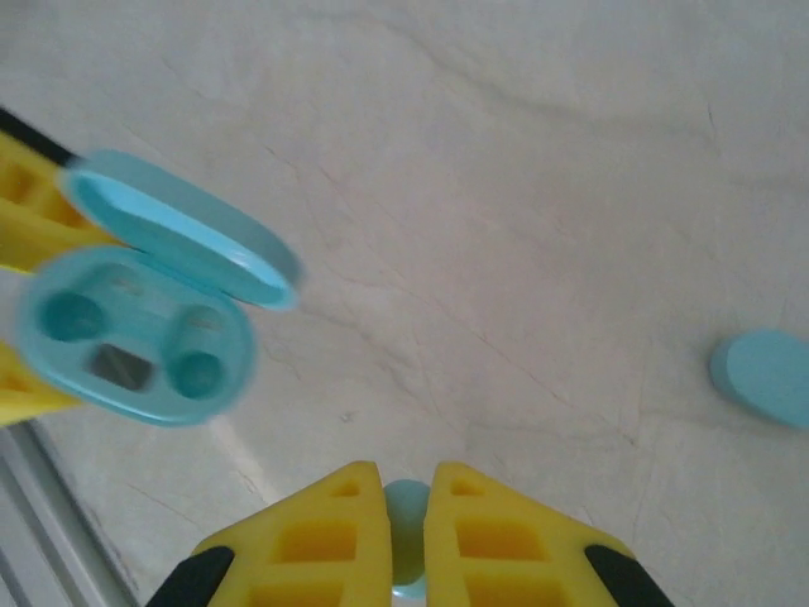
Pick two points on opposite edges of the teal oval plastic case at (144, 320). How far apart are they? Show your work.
Real span ≈ 5.8 cm
Edges: (108, 408), (199, 190)
Span in the image = √((199 − 108)² + (408 − 190)²) = 236 px
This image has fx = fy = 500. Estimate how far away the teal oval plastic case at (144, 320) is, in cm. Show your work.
Distance = focal length × real span ÷ span in the image = 500 × 5.8 ÷ 236 = 12.3 cm
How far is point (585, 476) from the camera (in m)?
0.271
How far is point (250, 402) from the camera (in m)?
0.303
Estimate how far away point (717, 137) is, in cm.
29.4
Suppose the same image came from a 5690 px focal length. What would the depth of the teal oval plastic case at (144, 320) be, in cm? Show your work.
Distance = focal length × real span ÷ span in the image = 5690 × 5.8 ÷ 236 = 139.8 cm
